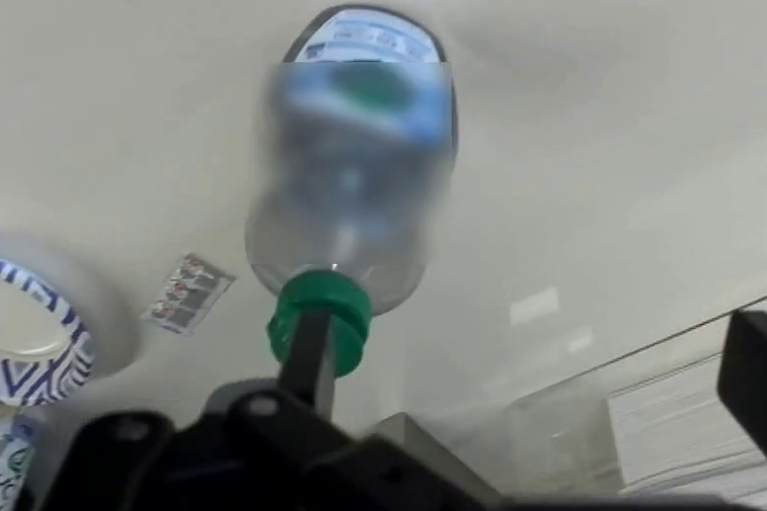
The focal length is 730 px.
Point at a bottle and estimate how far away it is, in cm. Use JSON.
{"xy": [361, 95], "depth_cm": 29.6}
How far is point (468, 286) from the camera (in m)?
0.512
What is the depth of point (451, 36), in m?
0.397
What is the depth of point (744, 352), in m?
0.150
